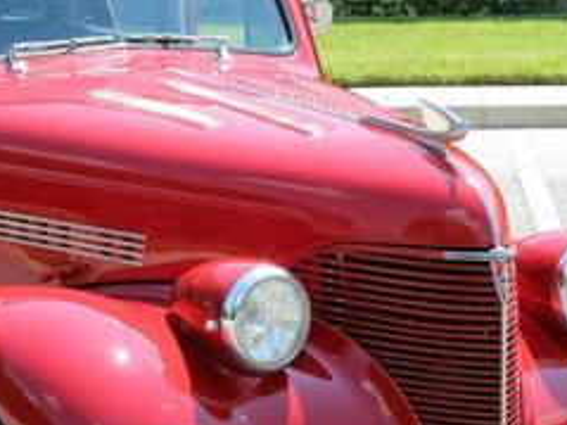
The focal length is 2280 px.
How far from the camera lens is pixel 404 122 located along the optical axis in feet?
18.0

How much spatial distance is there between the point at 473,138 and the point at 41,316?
474 inches

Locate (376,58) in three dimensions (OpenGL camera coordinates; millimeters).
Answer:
(865, 1449, -21626)

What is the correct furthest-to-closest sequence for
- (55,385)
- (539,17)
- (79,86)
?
(539,17) → (79,86) → (55,385)

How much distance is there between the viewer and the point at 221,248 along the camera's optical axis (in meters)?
5.28

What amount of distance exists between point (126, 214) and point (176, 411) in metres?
0.71

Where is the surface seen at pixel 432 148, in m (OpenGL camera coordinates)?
(0.34, 0.15, -5.31)

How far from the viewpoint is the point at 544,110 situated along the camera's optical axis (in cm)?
1765

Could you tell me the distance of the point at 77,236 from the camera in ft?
18.0

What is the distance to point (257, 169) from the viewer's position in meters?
5.27

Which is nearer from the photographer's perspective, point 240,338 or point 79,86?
point 240,338

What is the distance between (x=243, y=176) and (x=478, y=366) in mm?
694

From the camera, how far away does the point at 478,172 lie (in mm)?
5291

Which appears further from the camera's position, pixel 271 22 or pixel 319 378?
pixel 271 22

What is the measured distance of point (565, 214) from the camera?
12.7 meters

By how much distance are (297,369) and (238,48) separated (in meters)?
1.85

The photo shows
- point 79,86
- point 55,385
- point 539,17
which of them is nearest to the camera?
point 55,385

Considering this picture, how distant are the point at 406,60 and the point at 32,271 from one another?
52.3 ft

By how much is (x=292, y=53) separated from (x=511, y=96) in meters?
11.8

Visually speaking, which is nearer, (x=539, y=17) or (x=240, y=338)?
(x=240, y=338)

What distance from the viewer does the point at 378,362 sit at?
16.9 ft

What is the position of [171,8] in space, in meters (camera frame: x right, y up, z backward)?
(-0.32, 0.58, -6.51)

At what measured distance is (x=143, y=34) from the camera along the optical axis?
20.9 feet
